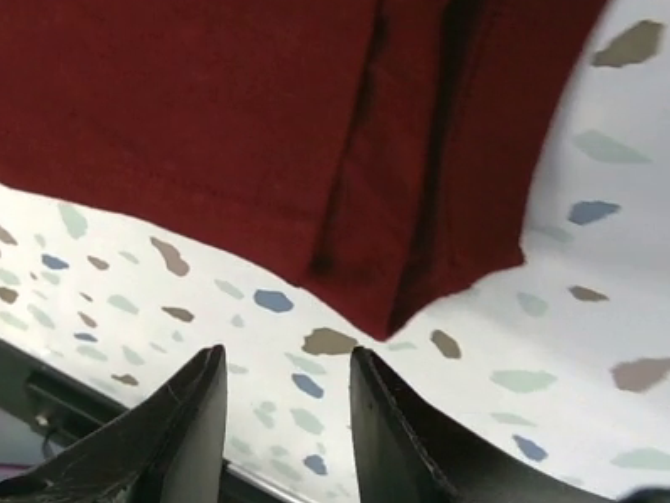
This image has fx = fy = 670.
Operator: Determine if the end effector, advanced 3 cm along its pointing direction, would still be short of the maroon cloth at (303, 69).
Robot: Yes.
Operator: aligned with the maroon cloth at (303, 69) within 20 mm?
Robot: No.
